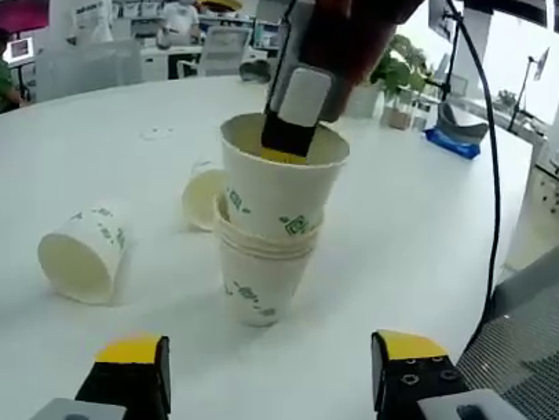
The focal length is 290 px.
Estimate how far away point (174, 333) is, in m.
0.204
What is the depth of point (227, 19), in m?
4.128
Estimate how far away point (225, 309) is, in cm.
23.1
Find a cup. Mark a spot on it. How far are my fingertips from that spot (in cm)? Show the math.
Where the fingertips would meet: at (263, 315), depth ≈ 12.4 cm
Cup: at (276, 198), depth ≈ 14.4 cm
Forward = object depth − fingertip depth = 14.4 − 12.4 = 2.0 cm
Right of the fingertips ≈ 0.6 cm
Down from the fingertips ≈ -5.2 cm
Straight-line distance = √(forward² + right² + down²) = √(2.0² + 0.6² + (-5.2)²) = 5.6 cm
